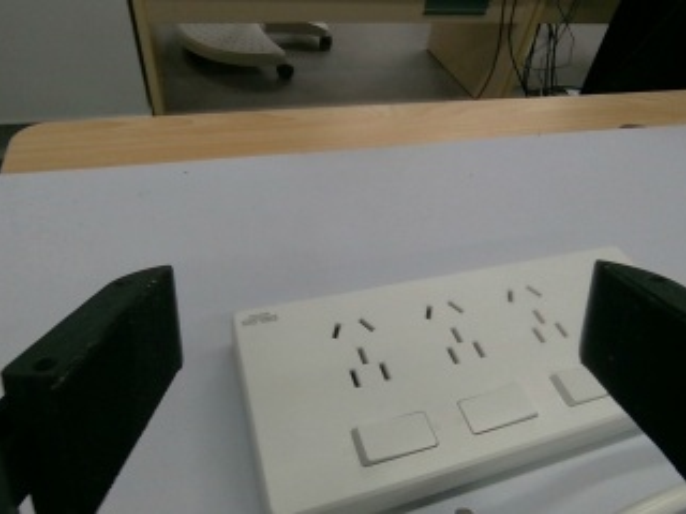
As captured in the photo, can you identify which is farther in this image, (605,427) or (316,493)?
(605,427)

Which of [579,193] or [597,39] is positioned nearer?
[579,193]

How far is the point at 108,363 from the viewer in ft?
0.232

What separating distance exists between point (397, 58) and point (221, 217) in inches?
78.46

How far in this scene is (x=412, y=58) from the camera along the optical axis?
6.788ft

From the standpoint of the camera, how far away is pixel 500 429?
0.582ft

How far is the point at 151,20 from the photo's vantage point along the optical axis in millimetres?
1230

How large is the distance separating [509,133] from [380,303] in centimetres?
28.6

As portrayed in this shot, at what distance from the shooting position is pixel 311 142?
14.91 inches

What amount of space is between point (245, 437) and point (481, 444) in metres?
0.092

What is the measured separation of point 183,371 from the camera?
0.670 ft

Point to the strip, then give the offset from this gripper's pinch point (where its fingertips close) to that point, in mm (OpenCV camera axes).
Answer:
(434, 375), offset (30, 41, 76)

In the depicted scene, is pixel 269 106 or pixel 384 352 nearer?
pixel 384 352

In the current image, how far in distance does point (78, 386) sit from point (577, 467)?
0.661ft

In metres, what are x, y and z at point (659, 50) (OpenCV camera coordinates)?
(0.833, -0.546, 1.237)

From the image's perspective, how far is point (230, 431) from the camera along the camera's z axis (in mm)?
188

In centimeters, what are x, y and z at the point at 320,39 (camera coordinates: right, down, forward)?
(-10.1, -95.9, 204.4)

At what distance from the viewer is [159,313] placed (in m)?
0.088
